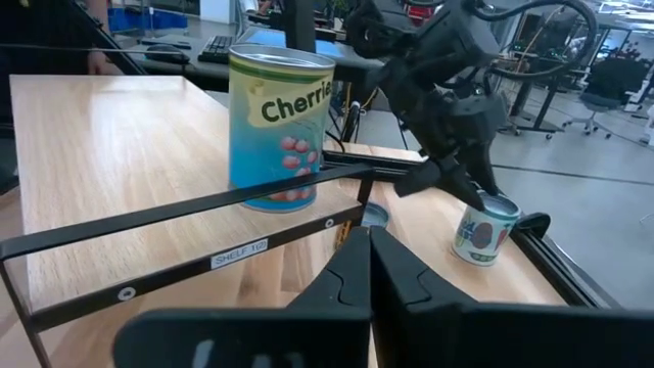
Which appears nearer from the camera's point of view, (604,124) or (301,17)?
(301,17)

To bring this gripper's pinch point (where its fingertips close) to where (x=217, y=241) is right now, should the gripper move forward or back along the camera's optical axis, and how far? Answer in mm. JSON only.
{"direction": "forward", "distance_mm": 87}

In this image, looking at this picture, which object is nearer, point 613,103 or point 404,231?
point 404,231

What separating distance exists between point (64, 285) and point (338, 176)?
0.16m

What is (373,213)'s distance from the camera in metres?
0.43

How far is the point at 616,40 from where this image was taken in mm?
4202

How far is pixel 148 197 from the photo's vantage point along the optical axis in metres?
0.22

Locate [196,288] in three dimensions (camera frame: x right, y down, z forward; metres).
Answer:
(-0.147, 0.110, 0.348)

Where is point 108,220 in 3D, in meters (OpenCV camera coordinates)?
(-0.101, 0.016, 0.146)

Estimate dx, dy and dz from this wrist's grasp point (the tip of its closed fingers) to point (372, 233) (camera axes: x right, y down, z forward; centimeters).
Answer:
(0.1, -0.4, -1.2)

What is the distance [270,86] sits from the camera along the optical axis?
19.2cm

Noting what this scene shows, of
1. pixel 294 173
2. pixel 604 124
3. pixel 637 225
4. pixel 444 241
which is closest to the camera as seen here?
pixel 294 173

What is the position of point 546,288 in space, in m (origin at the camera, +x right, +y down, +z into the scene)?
(0.283, 0.139, 0.437)

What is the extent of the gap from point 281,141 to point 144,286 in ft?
0.36

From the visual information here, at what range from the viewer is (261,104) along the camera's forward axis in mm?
198

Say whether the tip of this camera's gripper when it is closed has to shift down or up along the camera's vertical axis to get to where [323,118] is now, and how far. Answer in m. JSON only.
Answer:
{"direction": "up", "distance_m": 0.063}

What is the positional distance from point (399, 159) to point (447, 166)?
0.32 meters

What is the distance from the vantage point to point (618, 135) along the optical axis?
459.0cm

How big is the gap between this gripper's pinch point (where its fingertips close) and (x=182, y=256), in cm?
12.2

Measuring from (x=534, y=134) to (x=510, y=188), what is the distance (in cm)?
222.4

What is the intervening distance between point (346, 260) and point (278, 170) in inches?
5.85

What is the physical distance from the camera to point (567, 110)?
461.7 centimetres

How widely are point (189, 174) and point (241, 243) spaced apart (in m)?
0.10

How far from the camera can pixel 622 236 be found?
2420 millimetres

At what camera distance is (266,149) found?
0.21 meters

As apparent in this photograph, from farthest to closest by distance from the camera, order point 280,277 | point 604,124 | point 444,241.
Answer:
point 604,124
point 444,241
point 280,277

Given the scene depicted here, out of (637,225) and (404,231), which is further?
(637,225)
